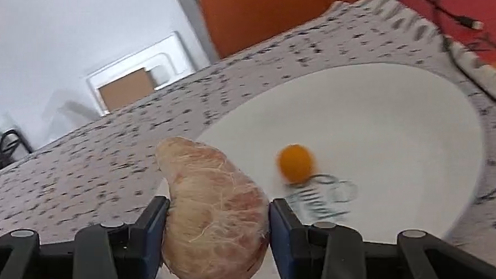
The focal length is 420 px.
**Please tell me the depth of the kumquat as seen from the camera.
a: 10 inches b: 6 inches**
a

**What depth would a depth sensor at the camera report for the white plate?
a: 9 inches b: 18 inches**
a

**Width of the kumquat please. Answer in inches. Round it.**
1 inch

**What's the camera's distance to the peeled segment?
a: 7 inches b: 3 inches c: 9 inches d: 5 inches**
d

